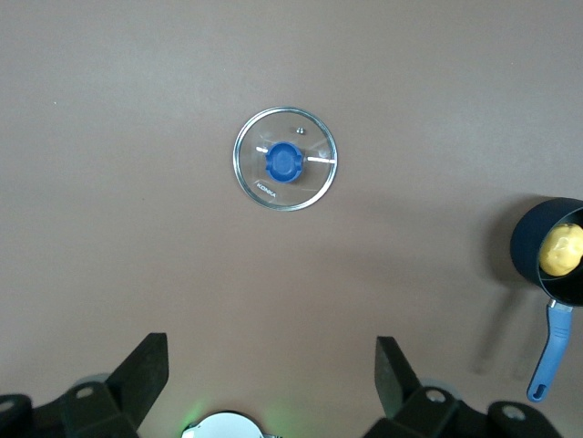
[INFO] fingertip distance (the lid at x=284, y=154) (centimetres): 40
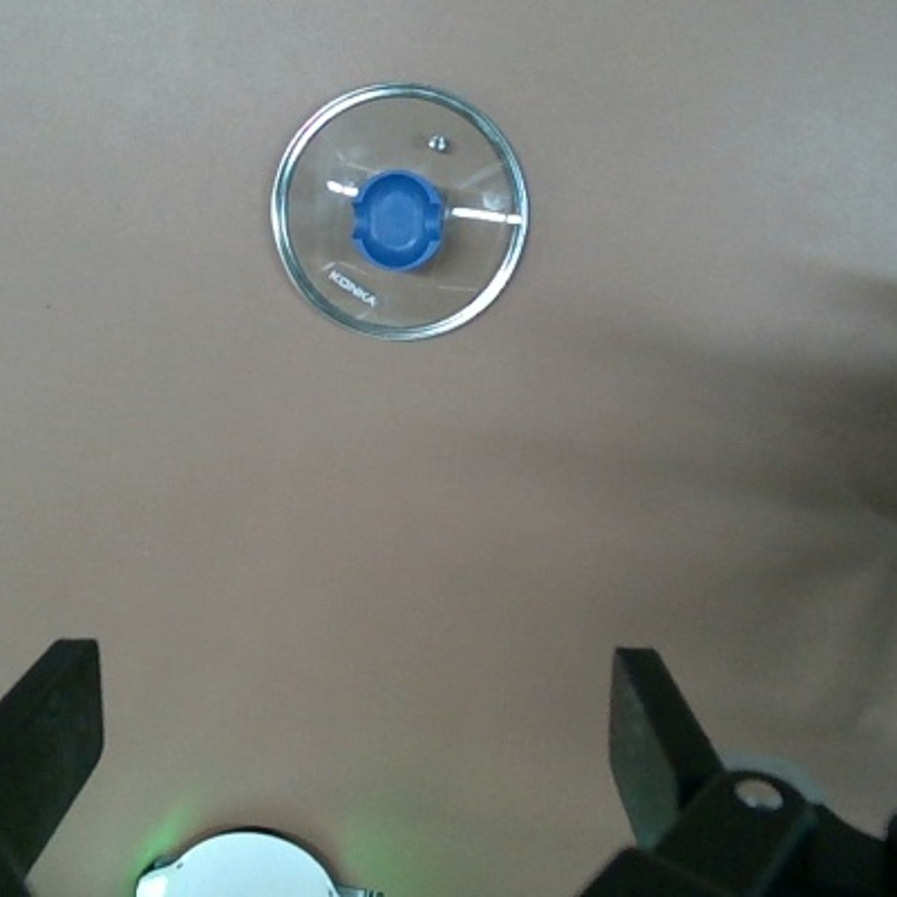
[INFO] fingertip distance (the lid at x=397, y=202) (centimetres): 40
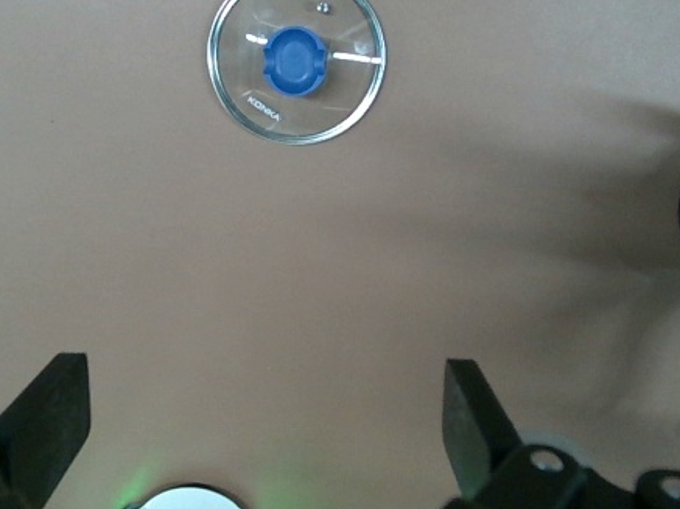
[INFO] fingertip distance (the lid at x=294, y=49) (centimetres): 40
